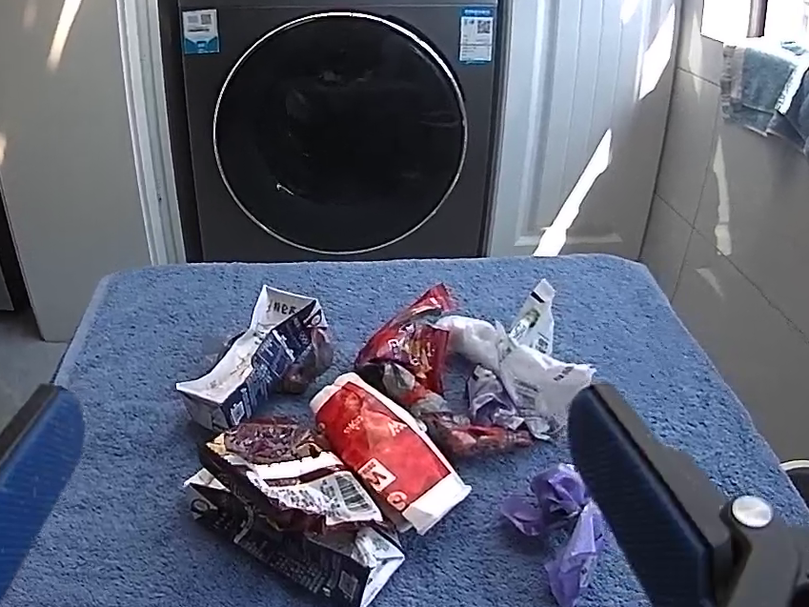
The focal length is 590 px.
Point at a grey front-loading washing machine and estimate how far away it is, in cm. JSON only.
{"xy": [335, 91], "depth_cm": 106.6}
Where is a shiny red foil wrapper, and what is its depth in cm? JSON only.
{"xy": [412, 338], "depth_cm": 43.7}
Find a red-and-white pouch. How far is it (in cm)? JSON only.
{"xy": [388, 453], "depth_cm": 34.7}
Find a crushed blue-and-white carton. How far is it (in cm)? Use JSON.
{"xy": [254, 362], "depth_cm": 42.6}
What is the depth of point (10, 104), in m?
1.009
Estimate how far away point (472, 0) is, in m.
1.006
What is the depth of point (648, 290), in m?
0.557
